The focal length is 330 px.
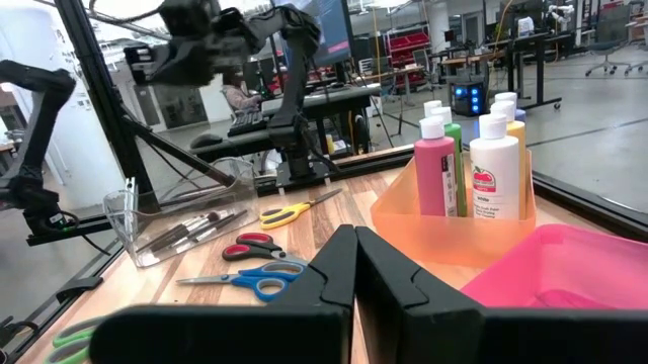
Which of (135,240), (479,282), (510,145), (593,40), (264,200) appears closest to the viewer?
(479,282)

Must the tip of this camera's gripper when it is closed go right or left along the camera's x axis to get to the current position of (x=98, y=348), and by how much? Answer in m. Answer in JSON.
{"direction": "left", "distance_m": 0.035}

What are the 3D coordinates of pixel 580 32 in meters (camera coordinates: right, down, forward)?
(3.653, -2.175, 4.676)

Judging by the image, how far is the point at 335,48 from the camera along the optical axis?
109.2cm

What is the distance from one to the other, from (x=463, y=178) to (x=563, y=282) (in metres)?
0.160

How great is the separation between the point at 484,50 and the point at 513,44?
343 mm

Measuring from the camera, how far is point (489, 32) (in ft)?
13.718

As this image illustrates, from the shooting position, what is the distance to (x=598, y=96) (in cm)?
434.6

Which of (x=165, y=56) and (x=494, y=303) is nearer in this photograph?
(x=494, y=303)

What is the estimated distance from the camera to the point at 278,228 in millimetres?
593

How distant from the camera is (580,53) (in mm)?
4906

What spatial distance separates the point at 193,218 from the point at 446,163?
1.459 feet

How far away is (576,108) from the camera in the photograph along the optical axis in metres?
4.085

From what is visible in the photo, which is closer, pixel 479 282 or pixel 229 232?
pixel 479 282

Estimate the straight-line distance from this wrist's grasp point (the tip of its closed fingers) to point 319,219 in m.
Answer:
0.482

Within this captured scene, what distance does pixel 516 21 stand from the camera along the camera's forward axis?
395.6 cm

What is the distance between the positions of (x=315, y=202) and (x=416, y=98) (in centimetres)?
434.5

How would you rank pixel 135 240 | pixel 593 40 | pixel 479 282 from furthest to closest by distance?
pixel 593 40
pixel 135 240
pixel 479 282

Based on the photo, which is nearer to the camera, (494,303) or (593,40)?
(494,303)

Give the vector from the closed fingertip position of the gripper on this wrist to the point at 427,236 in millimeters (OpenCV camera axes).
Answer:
(112, 43, 284)

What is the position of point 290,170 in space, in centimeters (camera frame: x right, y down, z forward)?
(-8.3, -3.3, 77.8)

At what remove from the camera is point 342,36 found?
103.5 centimetres

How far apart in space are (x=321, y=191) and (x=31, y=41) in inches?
152.48

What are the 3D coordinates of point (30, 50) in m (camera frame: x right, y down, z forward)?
(-2.772, -1.268, 3.081)

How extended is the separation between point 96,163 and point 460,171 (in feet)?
13.197

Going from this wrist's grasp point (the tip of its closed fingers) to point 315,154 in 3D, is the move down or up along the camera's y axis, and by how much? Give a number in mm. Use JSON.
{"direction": "up", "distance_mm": 90}

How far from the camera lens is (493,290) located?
0.974ft
